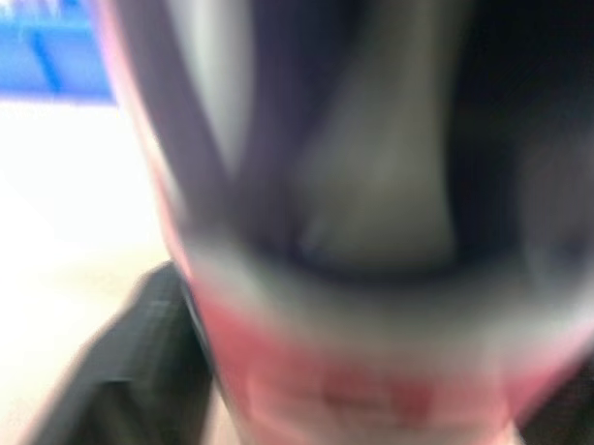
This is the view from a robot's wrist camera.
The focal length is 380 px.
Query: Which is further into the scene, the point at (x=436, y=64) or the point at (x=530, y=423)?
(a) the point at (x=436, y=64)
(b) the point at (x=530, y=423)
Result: (b) the point at (x=530, y=423)
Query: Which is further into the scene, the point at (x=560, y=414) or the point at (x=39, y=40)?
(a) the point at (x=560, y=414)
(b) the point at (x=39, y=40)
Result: (b) the point at (x=39, y=40)
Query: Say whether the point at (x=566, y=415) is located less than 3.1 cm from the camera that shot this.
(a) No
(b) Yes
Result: (a) No
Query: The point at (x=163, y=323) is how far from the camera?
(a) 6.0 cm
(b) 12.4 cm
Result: (a) 6.0 cm
